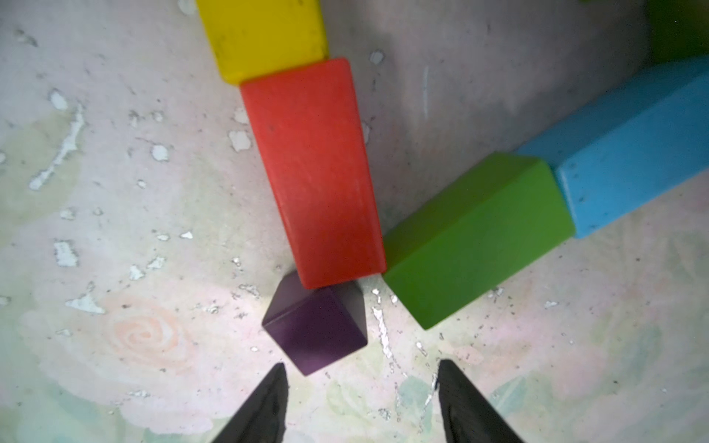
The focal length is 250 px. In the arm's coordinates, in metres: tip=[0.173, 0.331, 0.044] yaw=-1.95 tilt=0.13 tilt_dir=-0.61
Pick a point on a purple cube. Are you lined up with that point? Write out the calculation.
Purple cube: at (318, 326)
Spot straight below the gripper: (355, 313)
Offset right in the image ≈ -0.014 m
Offset up in the image ≈ 0.017 m, after correcting for the viewing angle (in raw pixels, the point is below the landing spot)
Image right, in the arm's axes = (cos(yaw), sin(yaw)) = (cos(-1.95), sin(-1.95)) = (-0.370, -0.929)
Image up, in the arm's axes = (-sin(yaw), cos(yaw)) = (0.929, -0.370)
Move = offset right * image right + offset up * image up = -0.014 * (-0.370, -0.929) + 0.017 * (0.929, -0.370) = (0.021, 0.007) m
Goal = tip + move = (0.173, 0.331) + (0.021, 0.007) = (0.194, 0.338) m
Distance to move = sqrt(0.021^2 + 0.007^2) = 0.022 m
Lined up (within 0.02 m)? 0.022 >= 0.02, so no
